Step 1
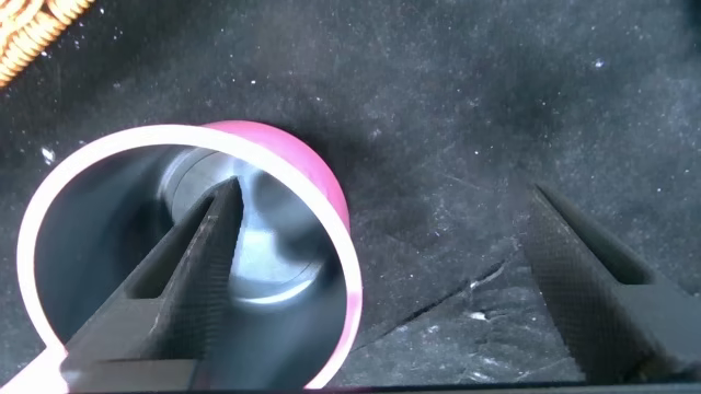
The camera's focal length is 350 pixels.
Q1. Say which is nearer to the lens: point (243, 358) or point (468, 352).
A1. Point (243, 358).

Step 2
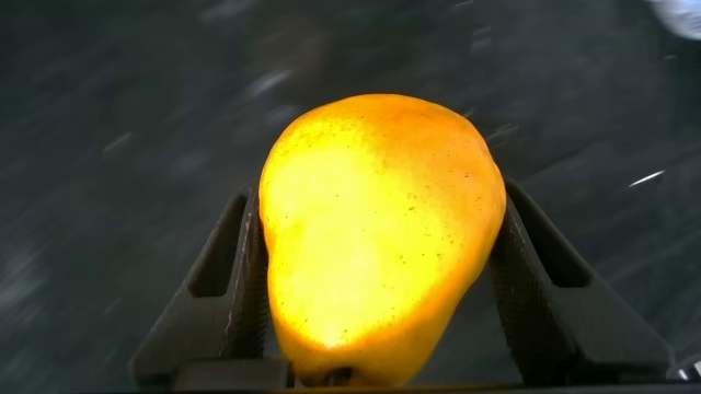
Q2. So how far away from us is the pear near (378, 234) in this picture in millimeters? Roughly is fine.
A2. 72 millimetres.

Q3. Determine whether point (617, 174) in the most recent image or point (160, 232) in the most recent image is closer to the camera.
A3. Point (160, 232) in the most recent image.

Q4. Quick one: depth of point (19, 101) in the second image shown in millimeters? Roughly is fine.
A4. 151 millimetres.

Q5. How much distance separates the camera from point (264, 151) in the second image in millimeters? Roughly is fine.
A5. 176 millimetres.

